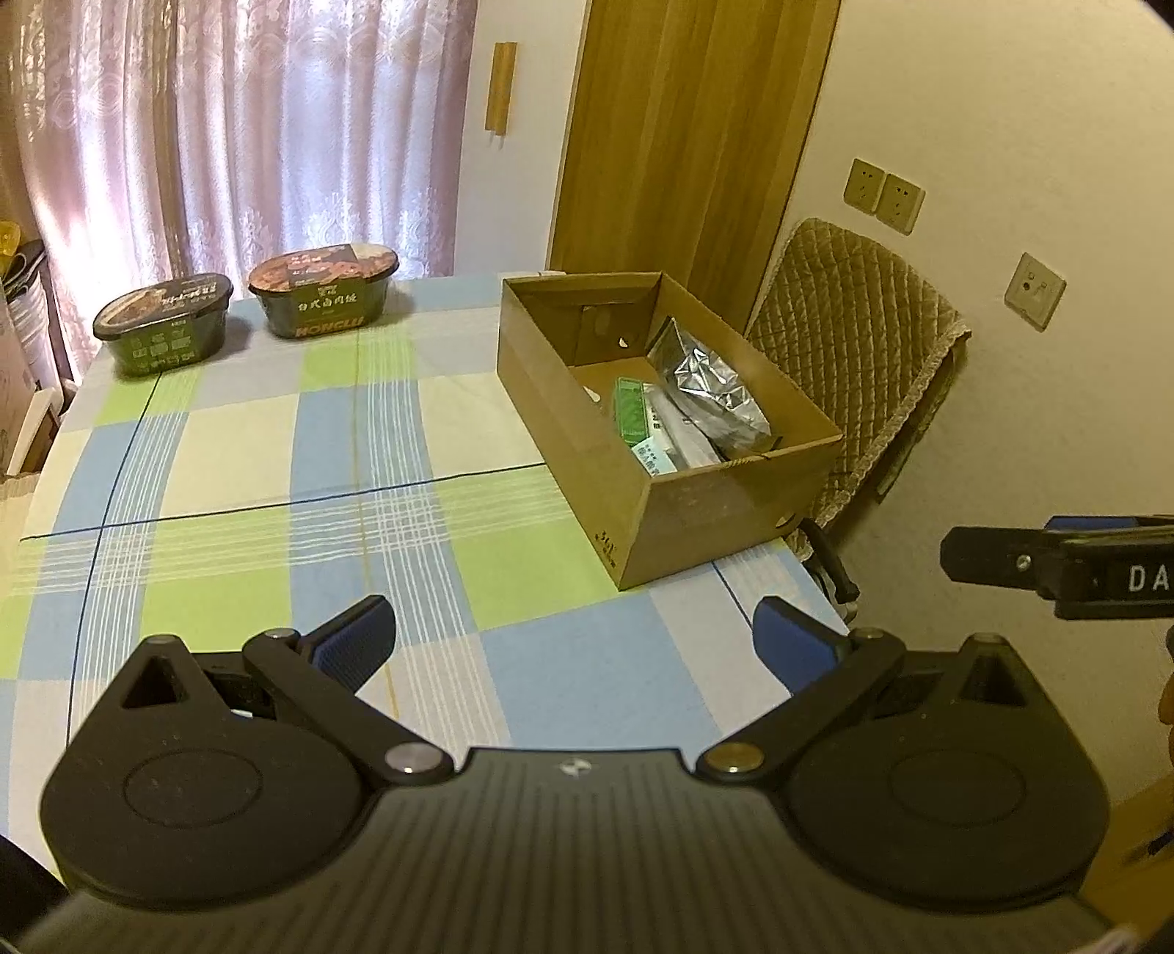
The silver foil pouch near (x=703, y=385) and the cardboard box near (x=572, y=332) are 189 mm apart.
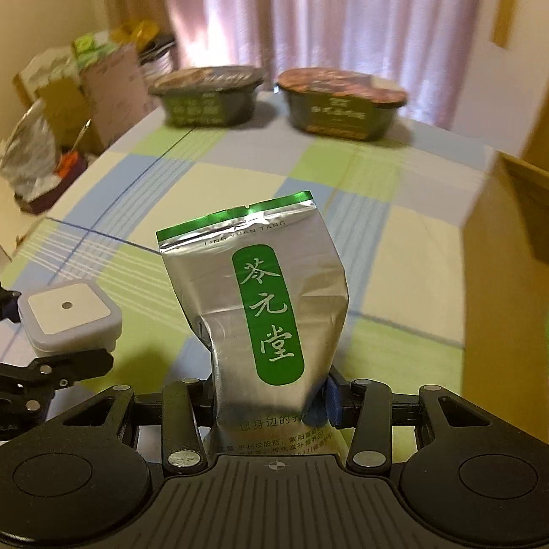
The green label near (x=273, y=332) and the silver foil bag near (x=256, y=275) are 22 mm apart.
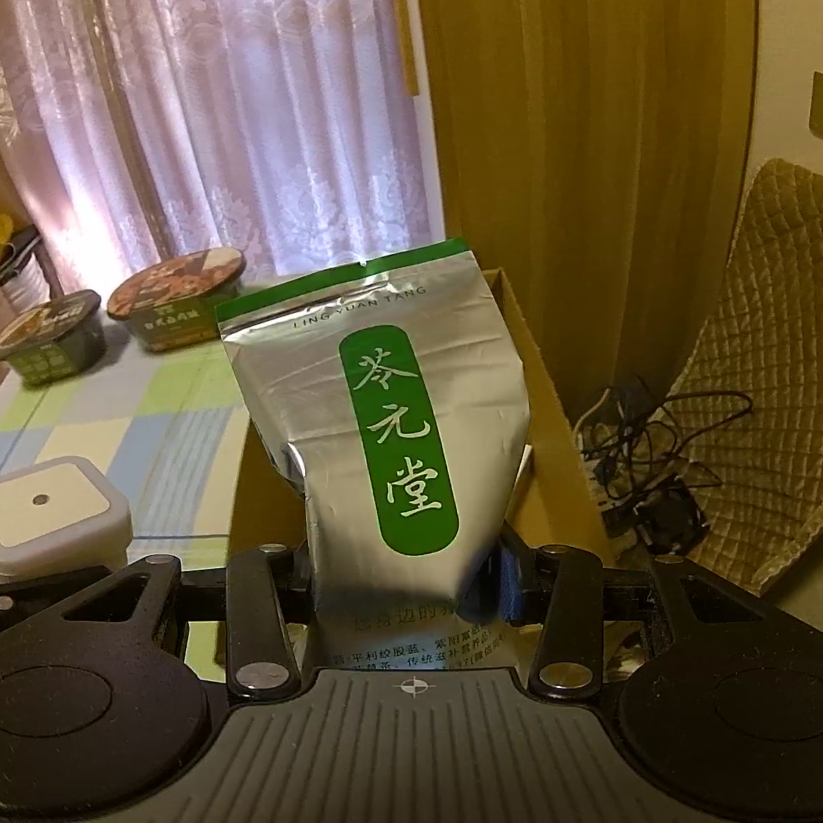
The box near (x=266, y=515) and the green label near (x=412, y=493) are 271 mm apart.
